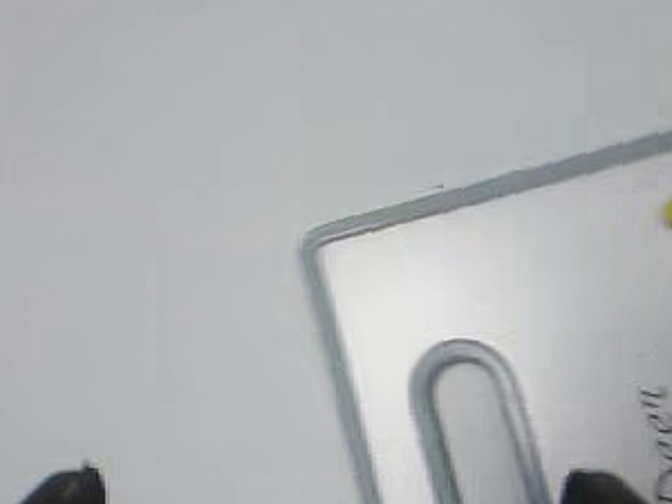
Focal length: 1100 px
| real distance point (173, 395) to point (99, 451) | 0.038m |
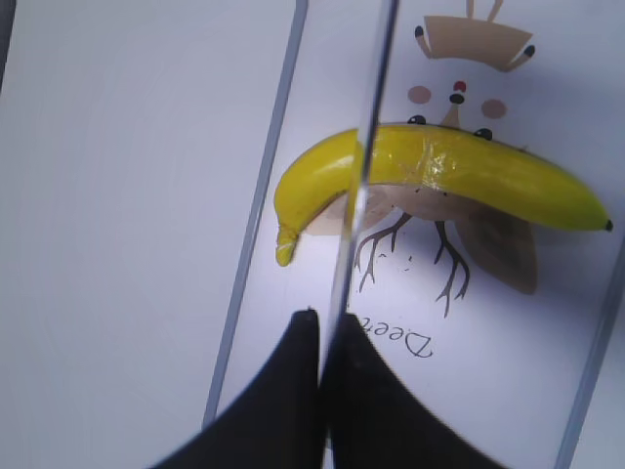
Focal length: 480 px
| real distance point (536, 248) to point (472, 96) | 0.097m |
